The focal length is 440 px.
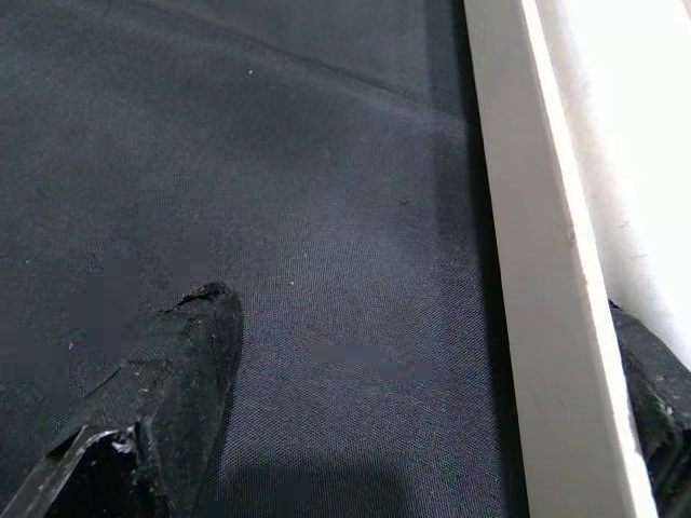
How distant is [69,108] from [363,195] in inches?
4.03

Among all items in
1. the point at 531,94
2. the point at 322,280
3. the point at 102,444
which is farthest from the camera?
the point at 322,280

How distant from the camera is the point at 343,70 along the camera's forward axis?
0.170m

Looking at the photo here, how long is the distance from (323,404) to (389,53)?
13.8 cm

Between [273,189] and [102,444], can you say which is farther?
[273,189]

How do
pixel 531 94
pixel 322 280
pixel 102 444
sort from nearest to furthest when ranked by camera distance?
pixel 102 444 → pixel 531 94 → pixel 322 280

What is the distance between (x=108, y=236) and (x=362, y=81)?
0.346ft

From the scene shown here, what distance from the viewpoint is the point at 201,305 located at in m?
0.091

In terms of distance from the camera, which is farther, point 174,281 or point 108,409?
point 174,281

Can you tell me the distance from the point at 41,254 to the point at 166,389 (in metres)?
0.082

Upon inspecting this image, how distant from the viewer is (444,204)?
13.9 centimetres

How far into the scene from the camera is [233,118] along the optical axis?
15.1cm

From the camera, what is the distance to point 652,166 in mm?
107

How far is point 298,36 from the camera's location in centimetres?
17.5

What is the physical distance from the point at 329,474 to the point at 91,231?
92 millimetres

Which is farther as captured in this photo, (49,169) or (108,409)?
(49,169)

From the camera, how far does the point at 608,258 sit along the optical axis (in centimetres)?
10.5

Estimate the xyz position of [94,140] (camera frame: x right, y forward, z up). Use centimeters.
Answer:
(-8.2, 14.3, 3.8)

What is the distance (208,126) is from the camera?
14.8cm

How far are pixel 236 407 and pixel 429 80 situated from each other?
0.131m

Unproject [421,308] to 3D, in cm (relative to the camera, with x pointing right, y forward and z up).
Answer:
(2.1, 12.2, -1.4)

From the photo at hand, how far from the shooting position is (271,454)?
0.102 metres

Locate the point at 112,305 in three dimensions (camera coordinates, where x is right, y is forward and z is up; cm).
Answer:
(-6.0, 11.3, -1.3)
